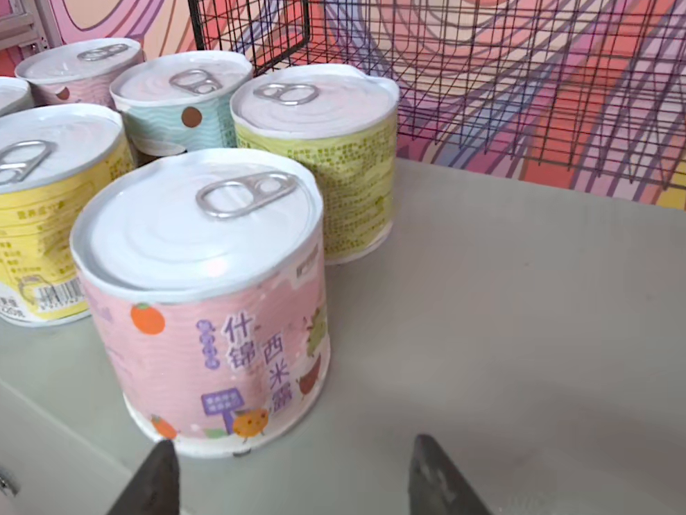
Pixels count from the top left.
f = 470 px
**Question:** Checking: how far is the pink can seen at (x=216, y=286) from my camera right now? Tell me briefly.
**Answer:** Roughly 11.2 centimeters.

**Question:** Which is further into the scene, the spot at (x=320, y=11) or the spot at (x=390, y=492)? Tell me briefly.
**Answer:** Looks like the spot at (x=320, y=11).

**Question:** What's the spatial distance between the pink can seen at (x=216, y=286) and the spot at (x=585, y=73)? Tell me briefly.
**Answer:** About 38.2 centimeters.

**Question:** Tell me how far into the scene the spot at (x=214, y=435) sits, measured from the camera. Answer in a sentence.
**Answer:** It's roughly 14.1 centimeters from the lens.

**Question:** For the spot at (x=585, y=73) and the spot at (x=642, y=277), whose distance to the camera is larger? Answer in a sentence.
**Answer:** My answer is the spot at (x=585, y=73).

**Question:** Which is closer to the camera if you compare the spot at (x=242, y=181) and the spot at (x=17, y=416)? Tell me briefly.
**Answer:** Closer: the spot at (x=242, y=181)

